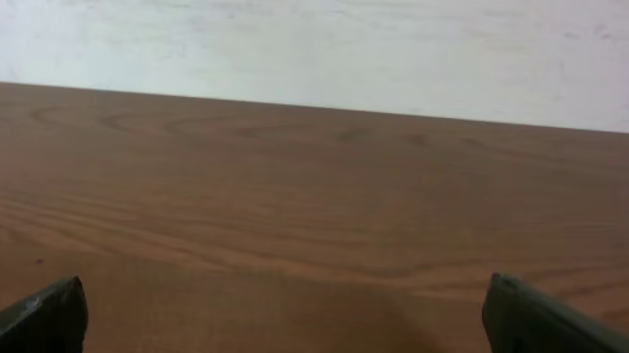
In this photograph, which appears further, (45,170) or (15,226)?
(45,170)

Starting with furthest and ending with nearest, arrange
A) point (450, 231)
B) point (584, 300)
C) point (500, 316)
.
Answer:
point (450, 231), point (584, 300), point (500, 316)

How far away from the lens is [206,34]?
57.3 cm

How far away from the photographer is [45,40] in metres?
0.595

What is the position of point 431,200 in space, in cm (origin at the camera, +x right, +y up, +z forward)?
(12.1, -2.5, 43.4)

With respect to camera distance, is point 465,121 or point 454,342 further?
point 465,121

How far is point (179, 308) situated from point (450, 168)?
13.51 inches

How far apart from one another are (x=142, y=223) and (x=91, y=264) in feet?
0.195

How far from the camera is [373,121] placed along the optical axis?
0.592 metres

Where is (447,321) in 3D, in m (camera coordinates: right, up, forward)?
(0.096, -0.105, 0.306)

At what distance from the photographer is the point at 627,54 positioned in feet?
1.805

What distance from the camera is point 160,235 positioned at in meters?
0.357

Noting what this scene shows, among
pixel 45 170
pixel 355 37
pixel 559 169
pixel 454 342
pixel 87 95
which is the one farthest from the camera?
pixel 87 95

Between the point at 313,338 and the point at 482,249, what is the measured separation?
0.182 m

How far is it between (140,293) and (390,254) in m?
0.208

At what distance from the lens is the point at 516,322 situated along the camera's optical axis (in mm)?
85

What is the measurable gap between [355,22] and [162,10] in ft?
0.912

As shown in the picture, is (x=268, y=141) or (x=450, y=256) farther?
(x=268, y=141)

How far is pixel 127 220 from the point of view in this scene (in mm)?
369

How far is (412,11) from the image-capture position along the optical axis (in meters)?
0.540

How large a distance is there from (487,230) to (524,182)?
0.118 meters

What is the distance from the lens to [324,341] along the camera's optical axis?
28.3 cm

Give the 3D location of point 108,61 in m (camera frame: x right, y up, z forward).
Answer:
(-0.325, 0.182, 0.606)
